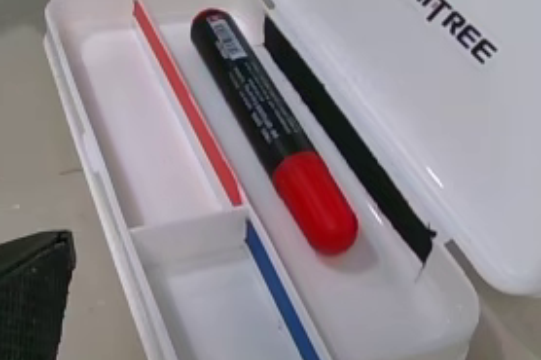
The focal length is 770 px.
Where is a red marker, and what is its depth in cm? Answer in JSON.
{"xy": [298, 174], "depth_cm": 23.5}
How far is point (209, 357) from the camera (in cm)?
20.0
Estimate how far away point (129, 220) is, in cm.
23.6
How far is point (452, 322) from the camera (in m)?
0.21
